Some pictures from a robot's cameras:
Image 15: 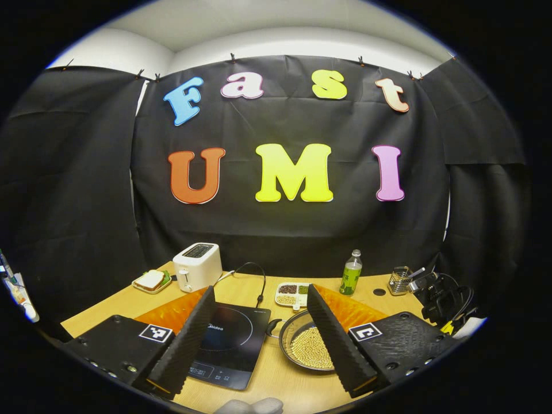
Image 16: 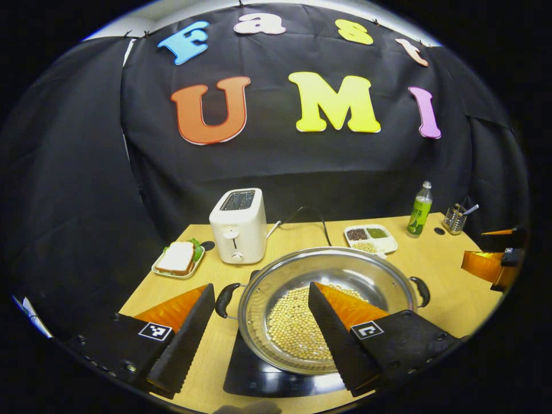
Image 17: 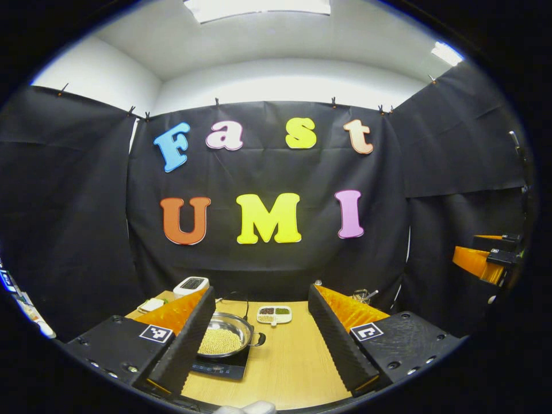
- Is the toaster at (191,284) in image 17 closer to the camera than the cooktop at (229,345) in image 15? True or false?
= false
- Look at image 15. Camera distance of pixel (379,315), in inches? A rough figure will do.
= 3
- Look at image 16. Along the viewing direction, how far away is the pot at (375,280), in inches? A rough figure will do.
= 11
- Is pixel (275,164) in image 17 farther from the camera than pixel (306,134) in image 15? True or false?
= true
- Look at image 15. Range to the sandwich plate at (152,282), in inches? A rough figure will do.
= 20
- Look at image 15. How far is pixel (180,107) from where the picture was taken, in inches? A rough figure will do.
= 31
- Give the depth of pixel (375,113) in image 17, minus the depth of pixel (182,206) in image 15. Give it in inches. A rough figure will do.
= 9
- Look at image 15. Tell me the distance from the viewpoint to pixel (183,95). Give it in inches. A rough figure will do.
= 30
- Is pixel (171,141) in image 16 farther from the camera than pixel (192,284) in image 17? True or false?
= false
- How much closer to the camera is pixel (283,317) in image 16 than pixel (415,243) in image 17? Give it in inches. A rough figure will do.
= 22
